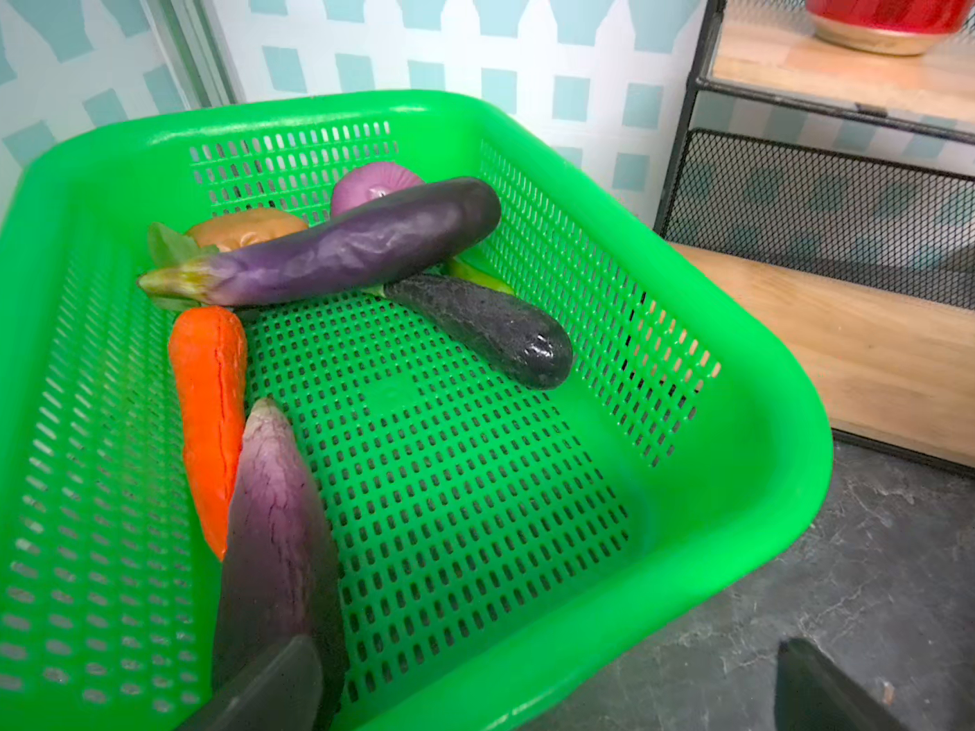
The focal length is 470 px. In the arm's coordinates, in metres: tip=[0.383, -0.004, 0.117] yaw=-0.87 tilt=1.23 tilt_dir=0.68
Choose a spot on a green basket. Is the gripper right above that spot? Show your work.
Green basket: pixel (732, 445)
Going straight down, the gripper lands at: (534, 689)
Gap right in the picture ≈ 0.081 m
Gap up in the picture ≈ 0.088 m
Picture right, in the arm's axes = (cos(yaw), sin(yaw)) = (cos(-0.87), sin(-0.87)) = (0.645, -0.764)
Picture up, in the arm's axes = (-sin(yaw), cos(yaw)) = (0.764, 0.645)
Move = gap right × picture right + gap up × picture up = 0.081 × (0.645, -0.764) + 0.088 × (0.764, 0.645) = (0.119, -0.005) m
Goal = tip + move = (0.383, -0.004) + (0.119, -0.005) = (0.502, -0.009) m
Distance to move = √(0.119² + (-0.005)²) = 0.119 m
Lined up (within 0.02 m)? 0.119 ≥ 0.02, so no
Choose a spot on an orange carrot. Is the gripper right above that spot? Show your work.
Orange carrot: pixel (208, 403)
Going straight down, the gripper lands at: (534, 689)
Gap right in the picture ≈ -0.161 m
Gap up in the picture ≈ 0.136 m
Picture right, in the arm's axes = (cos(yaw), sin(yaw)) = (cos(-0.87), sin(-0.87)) = (0.645, -0.764)
Picture up, in the arm's axes = (-sin(yaw), cos(yaw)) = (0.764, 0.645)
Move = gap right × picture right + gap up × picture up = -0.161 × (0.645, -0.764) + 0.136 × (0.764, 0.645) = (0.000, 0.211) m
Goal = tip + move = (0.383, -0.004) + (0.000, 0.211) = (0.383, 0.207) m
Distance to move = √(0.000² + 0.211²) = 0.211 m
Lined up (within 0.02 m)? 0.211 ≥ 0.02, so no
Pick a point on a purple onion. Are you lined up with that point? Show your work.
Purple onion: pixel (372, 186)
Going straight down, the gripper lands at: (534, 689)
Gap right in the picture ≈ -0.107 m
Gap up in the picture ≈ 0.285 m
Picture right, in the arm's axes = (cos(yaw), sin(yaw)) = (cos(-0.87), sin(-0.87)) = (0.645, -0.764)
Picture up, in the arm's axes = (-sin(yaw), cos(yaw)) = (0.764, 0.645)
Move = gap right × picture right + gap up × picture up = -0.107 × (0.645, -0.764) + 0.285 × (0.764, 0.645) = (0.149, 0.266) m
Goal = tip + move = (0.383, -0.004) + (0.149, 0.266) = (0.532, 0.262) m
Distance to move = √(0.149² + 0.266²) = 0.305 m
Lined up (within 0.02 m)? 0.305 ≥ 0.02, so no
